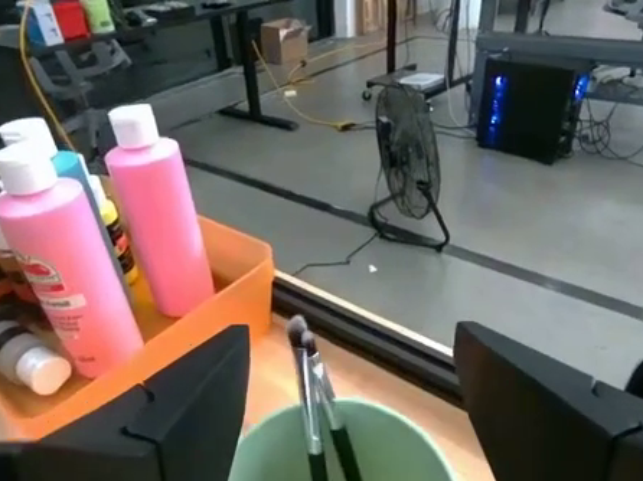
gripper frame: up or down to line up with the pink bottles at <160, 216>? Down
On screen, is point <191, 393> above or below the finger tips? Below
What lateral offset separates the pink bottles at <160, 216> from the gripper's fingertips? Left 12.0 cm
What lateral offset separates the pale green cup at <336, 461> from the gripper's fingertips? Left 0.3 cm
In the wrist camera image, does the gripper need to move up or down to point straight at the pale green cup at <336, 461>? Down
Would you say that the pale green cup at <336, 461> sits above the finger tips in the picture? No
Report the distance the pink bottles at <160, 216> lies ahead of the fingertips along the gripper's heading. Approximately 22.0 cm
